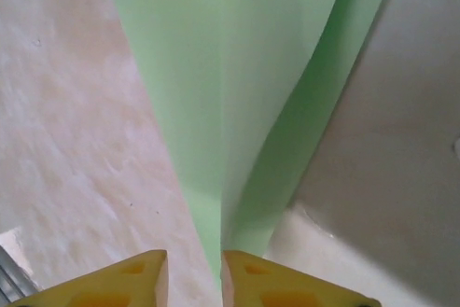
camera to the paper at (240,42) distance pls
No need to be exact.
Answer: ~10 cm
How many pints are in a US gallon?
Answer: Eight pints
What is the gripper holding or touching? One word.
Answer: Paper
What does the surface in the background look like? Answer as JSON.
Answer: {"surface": "pale, mottled, marble-like"}
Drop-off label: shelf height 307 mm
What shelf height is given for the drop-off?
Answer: The drop-off shelf height is 307 mm.
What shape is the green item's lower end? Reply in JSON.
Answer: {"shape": "pointed"}
